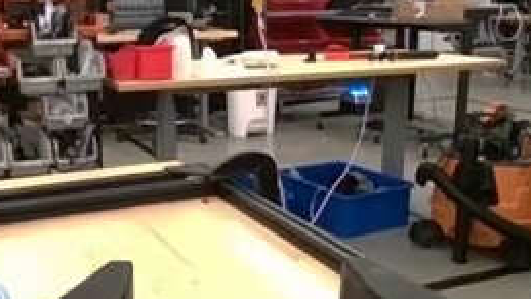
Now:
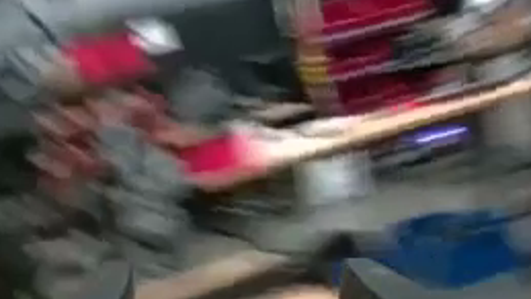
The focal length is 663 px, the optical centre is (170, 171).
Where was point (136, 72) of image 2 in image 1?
out of view
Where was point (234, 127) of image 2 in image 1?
[169, 39]
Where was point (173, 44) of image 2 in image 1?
out of view
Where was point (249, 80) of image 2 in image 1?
out of view
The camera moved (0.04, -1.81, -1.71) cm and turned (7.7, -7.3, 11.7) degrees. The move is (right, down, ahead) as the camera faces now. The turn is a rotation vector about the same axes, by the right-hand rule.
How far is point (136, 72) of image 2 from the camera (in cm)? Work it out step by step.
Same point in image 1: out of view, so can't triangulate
Depth by eye ≈ 239.9 cm
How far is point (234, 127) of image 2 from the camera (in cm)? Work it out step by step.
Same point in image 1: (169, 39)
Lens distortion: small
Corrected for the turn = (169, 39) rotated by (-7.7, 7.3, -11.7) degrees = (235, 123)
Disparity in y = 123 - 127 = -4 px, too small to triangulate
Depth by eye ≈ 256.8 cm
